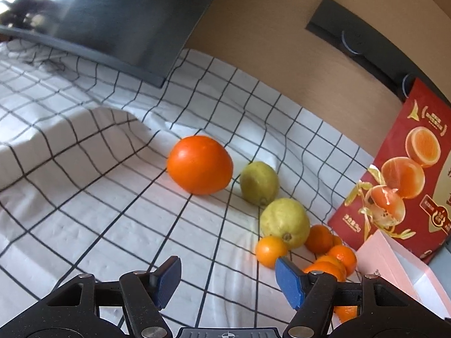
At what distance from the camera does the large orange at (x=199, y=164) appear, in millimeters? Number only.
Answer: 269
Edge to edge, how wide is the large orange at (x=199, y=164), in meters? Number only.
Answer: 0.076
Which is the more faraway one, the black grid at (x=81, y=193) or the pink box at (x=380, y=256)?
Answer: pink box
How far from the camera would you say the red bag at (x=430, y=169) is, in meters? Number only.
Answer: 0.334
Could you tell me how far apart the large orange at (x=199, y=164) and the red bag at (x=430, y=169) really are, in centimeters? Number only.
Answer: 40.2
